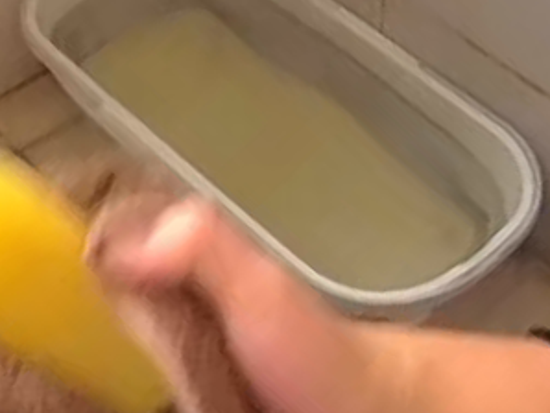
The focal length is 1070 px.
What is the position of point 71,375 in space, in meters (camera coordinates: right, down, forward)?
(-0.068, 0.056, 0.357)

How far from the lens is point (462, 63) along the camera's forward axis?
3.103 feet

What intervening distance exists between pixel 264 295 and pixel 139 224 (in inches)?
1.88

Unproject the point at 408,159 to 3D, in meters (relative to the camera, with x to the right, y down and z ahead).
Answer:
(0.130, -0.046, 1.035)

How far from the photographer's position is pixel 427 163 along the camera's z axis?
1017 mm

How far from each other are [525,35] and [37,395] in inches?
24.46

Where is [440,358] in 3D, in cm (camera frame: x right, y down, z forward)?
(5.9, 5.4, 37.6)

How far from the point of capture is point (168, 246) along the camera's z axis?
339 millimetres

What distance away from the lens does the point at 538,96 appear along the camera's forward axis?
887mm

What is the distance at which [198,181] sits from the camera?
914 millimetres

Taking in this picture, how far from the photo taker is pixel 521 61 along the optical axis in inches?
34.99

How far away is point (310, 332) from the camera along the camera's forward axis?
35.6 centimetres

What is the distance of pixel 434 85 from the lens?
0.985 metres

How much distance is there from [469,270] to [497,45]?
19.8 cm

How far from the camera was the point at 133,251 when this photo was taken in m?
0.337
